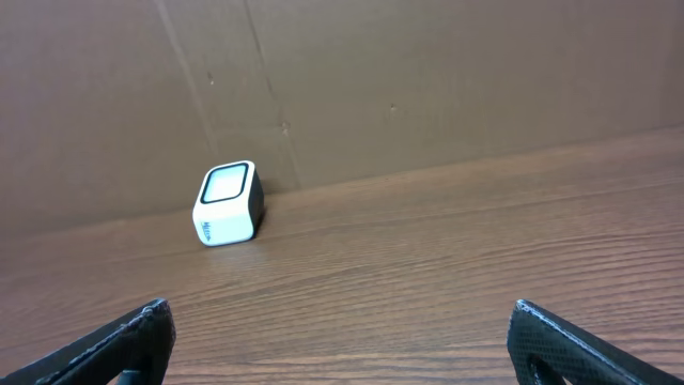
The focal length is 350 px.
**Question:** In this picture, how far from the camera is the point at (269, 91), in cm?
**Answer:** 59.7 cm.

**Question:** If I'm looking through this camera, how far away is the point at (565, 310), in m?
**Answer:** 0.298 m.

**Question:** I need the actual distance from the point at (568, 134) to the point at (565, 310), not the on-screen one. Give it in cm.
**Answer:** 38.3 cm.

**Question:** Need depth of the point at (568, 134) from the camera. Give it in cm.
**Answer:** 57.0 cm.

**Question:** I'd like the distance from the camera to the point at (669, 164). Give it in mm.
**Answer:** 461 mm.

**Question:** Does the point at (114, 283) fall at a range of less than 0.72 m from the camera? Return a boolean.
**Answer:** True

